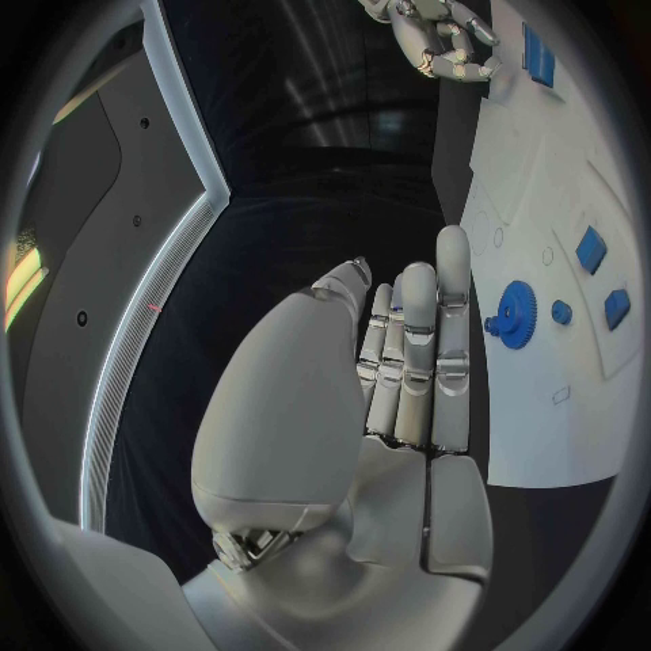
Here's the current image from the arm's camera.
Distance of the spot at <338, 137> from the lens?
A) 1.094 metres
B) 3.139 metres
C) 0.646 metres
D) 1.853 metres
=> A
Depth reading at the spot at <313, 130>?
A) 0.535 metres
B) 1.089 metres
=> B
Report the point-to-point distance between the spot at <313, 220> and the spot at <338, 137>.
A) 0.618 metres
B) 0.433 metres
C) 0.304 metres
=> A
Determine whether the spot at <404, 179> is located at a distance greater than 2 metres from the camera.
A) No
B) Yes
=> A
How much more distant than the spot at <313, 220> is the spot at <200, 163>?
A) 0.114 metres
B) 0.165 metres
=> B
